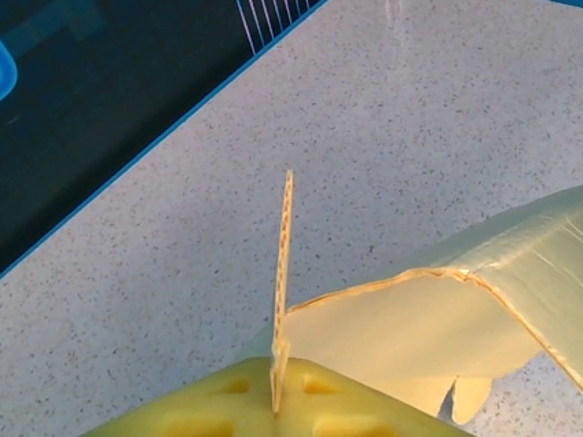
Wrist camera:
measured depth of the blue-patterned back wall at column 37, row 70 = 0.488 m
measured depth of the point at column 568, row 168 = 0.481 m
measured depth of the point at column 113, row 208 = 0.562 m
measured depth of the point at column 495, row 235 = 0.109 m
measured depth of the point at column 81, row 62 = 0.517 m
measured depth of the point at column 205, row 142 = 0.596 m
